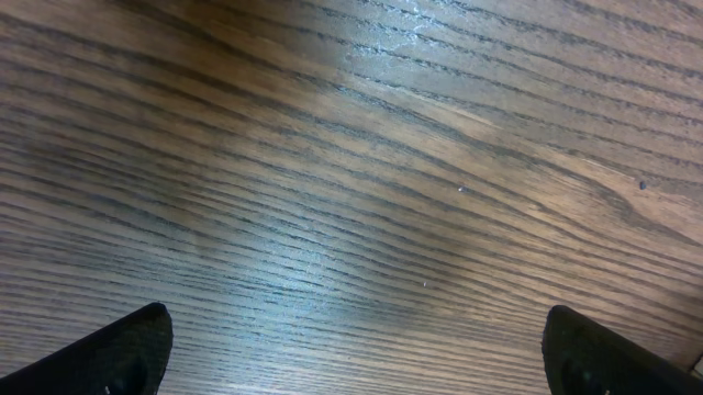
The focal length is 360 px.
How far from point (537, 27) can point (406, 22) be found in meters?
0.038

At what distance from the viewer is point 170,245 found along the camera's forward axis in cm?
11.0

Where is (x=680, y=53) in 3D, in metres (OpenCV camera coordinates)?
(0.100, -0.044, 0.108)

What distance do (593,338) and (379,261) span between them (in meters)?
0.065

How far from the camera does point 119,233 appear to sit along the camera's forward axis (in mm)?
106

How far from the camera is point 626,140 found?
11.8 centimetres

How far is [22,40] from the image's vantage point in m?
0.083

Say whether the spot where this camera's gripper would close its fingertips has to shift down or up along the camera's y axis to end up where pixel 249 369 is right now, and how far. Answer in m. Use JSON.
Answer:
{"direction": "down", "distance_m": 0.032}

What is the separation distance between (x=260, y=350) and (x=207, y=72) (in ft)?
0.323

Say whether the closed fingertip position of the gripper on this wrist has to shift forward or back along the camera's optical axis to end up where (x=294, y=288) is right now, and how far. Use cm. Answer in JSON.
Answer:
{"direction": "forward", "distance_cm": 2.8}

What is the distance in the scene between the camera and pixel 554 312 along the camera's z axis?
8.8 centimetres

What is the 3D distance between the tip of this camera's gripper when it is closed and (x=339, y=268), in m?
0.029

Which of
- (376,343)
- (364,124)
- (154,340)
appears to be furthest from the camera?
(376,343)

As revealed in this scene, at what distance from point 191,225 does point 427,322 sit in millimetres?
93

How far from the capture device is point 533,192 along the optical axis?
121mm

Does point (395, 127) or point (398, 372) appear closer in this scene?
point (395, 127)

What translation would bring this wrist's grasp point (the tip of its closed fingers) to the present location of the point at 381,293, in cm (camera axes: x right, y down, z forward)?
(1.1, 0.1, 3.4)

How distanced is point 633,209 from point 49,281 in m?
0.199

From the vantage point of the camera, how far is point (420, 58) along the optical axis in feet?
0.320

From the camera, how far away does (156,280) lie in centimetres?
11.4

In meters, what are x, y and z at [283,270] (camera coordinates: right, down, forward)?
(-0.023, 0.024, 0.119)

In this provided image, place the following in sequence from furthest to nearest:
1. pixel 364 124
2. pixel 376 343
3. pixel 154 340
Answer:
pixel 376 343 > pixel 364 124 > pixel 154 340

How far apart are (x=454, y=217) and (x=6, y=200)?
0.432ft

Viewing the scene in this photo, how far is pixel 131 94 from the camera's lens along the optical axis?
0.298 feet

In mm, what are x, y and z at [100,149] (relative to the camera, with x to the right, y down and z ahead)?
(-68, -13, 95)

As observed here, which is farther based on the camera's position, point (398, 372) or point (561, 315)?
point (398, 372)

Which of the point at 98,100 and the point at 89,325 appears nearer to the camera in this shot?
the point at 98,100
